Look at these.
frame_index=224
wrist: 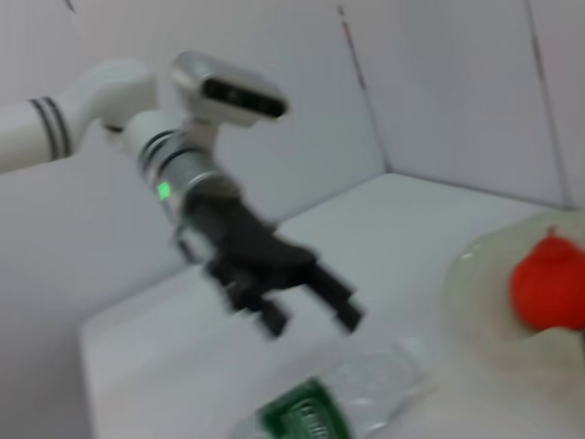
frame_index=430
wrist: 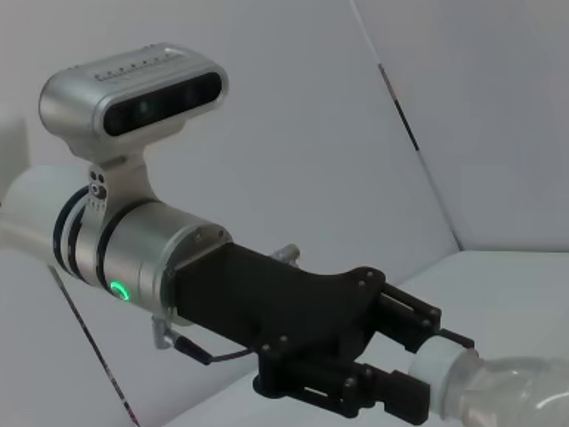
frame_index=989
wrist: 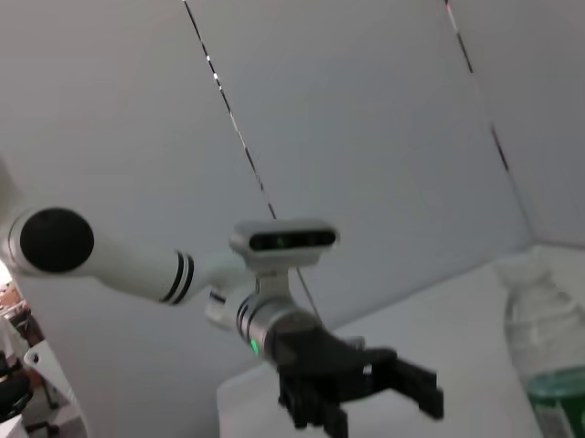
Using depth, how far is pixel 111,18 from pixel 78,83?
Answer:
About 10.9 centimeters.
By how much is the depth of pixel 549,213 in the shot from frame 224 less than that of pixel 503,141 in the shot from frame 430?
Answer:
26.9 centimeters.
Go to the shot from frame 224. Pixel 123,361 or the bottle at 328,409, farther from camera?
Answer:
Pixel 123,361.
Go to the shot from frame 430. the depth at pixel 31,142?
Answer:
About 86.0 centimeters.
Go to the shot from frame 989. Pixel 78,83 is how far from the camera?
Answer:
About 84.0 centimeters.
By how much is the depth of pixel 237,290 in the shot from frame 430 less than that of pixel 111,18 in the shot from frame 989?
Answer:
40.9 centimeters.
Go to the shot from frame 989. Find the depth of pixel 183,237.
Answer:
About 89.0 centimeters.
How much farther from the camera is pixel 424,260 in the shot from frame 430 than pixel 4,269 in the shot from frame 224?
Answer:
13.8 centimeters.
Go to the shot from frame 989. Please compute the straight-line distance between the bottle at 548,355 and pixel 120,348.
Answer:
About 70.0 centimeters.
